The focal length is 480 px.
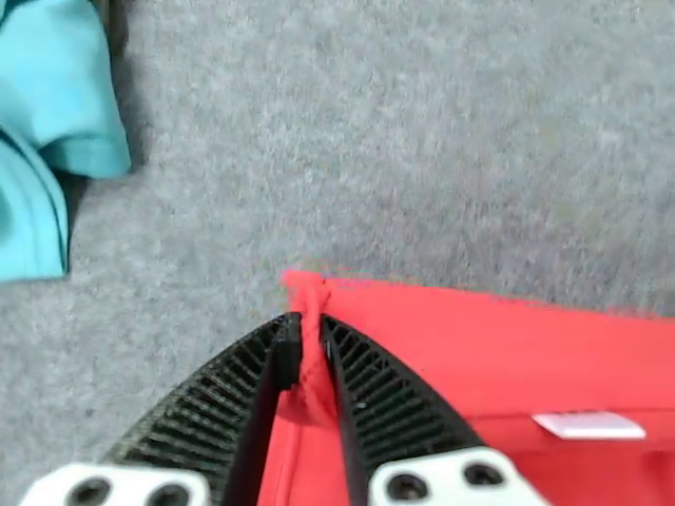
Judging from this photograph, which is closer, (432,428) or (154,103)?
(432,428)

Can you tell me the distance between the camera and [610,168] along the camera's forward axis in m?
0.283

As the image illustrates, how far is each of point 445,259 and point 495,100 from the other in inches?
3.79

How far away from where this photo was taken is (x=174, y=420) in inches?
3.51

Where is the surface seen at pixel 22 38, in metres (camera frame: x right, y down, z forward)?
(-0.129, -0.089, 0.204)

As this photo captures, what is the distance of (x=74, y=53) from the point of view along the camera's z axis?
212 millimetres

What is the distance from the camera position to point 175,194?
0.241 m

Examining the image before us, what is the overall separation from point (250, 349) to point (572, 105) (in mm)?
255

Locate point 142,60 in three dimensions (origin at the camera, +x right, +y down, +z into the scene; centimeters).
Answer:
(-9.4, -9.6, 24.7)

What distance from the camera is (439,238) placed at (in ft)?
0.843

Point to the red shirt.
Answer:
(464,359)

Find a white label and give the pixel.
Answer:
(590,425)

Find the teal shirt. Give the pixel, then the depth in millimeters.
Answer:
(42,138), 210 millimeters

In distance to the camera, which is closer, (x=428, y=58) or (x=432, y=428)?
(x=432, y=428)

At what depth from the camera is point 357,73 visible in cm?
26.1

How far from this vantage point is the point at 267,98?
25.3 cm

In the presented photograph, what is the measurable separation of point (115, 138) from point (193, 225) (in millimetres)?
53

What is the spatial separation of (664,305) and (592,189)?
77 mm

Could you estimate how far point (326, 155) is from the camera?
0.831 feet

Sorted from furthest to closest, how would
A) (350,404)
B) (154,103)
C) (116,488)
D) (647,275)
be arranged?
(647,275) > (154,103) > (350,404) > (116,488)
